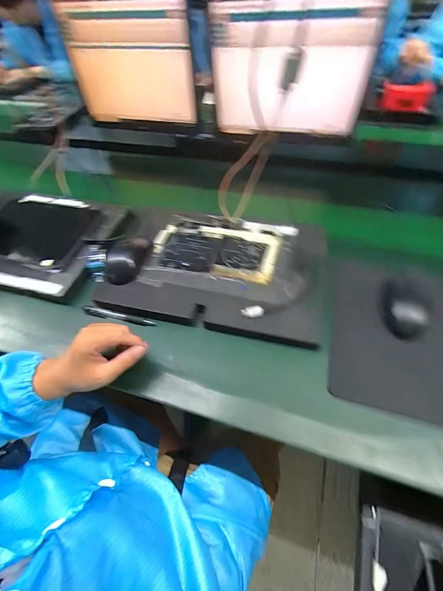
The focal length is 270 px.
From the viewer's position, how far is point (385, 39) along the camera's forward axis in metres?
0.85

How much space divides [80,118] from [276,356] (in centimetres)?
115.8

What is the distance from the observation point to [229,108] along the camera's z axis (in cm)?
78.0

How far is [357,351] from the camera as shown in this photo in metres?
0.41

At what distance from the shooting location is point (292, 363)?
394 mm

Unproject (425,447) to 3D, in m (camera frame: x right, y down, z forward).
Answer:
(0.251, 0.188, 0.330)

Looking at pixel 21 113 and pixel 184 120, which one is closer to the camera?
pixel 184 120

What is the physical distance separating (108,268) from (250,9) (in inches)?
21.92

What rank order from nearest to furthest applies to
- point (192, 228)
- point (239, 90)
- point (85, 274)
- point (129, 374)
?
point (129, 374) → point (85, 274) → point (192, 228) → point (239, 90)

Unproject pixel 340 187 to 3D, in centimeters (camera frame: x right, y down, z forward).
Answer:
(31.4, -28.4, 70.6)

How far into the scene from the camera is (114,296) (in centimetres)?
45.7

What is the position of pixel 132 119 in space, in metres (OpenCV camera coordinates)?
(-0.254, -0.502, 0.765)

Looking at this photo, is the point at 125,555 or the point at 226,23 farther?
the point at 226,23

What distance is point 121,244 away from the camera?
511mm

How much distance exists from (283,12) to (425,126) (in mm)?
615

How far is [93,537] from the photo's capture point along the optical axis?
0.27m

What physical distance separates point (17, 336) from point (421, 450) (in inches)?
24.71

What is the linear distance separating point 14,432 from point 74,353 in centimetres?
12.5

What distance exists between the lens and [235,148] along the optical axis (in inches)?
30.81

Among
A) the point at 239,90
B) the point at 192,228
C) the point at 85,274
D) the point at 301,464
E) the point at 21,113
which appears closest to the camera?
the point at 85,274

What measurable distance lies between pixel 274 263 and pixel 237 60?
470 millimetres

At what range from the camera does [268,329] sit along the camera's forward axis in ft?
1.32

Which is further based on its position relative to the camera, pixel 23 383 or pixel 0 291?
pixel 0 291
